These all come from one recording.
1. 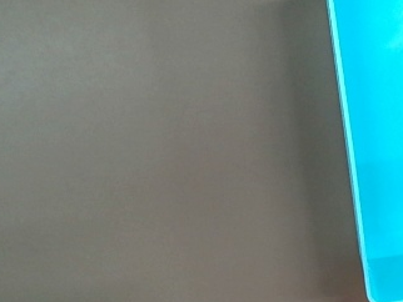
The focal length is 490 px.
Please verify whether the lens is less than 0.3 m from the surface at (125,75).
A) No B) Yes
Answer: A) No
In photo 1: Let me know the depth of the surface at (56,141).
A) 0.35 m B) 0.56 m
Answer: B) 0.56 m
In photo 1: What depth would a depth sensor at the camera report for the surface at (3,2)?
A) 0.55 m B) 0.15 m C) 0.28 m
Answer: A) 0.55 m
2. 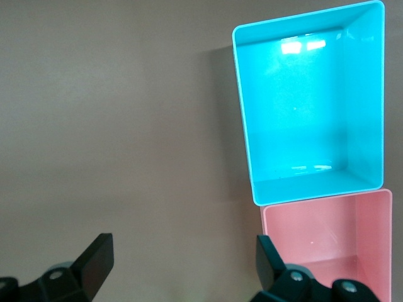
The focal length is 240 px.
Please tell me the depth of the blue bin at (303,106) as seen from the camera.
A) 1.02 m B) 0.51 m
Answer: B) 0.51 m
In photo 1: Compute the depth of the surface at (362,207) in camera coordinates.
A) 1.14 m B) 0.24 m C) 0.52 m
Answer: C) 0.52 m
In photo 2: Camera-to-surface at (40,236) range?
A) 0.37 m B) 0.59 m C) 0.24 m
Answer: B) 0.59 m
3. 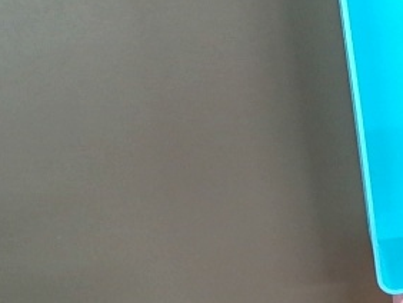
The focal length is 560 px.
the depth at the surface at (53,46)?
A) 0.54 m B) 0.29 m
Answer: A) 0.54 m
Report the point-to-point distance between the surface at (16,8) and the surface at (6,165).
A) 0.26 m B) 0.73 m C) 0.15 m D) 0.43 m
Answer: C) 0.15 m
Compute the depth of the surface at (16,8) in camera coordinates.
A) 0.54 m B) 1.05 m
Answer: A) 0.54 m
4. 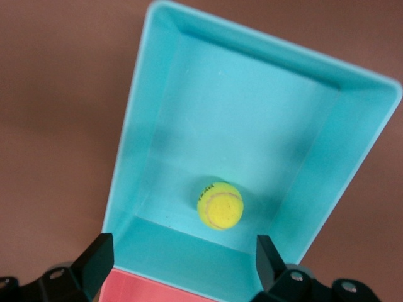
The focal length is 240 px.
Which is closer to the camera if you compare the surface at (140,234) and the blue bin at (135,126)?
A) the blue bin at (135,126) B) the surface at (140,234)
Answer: A) the blue bin at (135,126)
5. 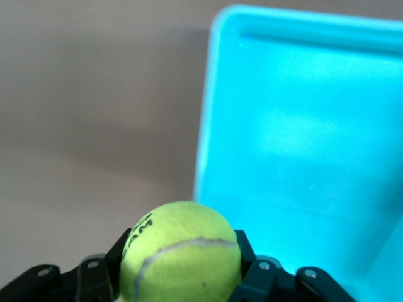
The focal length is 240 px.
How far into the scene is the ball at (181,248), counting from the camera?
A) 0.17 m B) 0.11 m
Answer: B) 0.11 m
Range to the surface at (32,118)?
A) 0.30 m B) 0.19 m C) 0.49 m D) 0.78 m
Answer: A) 0.30 m
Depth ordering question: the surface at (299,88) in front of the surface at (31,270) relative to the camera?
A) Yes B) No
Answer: B) No
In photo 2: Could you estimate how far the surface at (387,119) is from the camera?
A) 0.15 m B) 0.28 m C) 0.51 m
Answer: C) 0.51 m
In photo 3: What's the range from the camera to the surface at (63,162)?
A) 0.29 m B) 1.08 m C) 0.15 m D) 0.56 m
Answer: D) 0.56 m
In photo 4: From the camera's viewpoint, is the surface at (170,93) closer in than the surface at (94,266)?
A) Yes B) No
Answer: B) No
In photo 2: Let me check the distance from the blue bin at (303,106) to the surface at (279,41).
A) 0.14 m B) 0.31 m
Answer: A) 0.14 m
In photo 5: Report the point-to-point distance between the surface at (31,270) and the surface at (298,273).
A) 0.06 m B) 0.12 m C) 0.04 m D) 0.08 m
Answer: B) 0.12 m
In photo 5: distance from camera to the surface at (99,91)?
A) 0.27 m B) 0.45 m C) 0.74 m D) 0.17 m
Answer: A) 0.27 m
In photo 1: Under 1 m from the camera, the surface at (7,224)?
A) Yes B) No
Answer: A) Yes
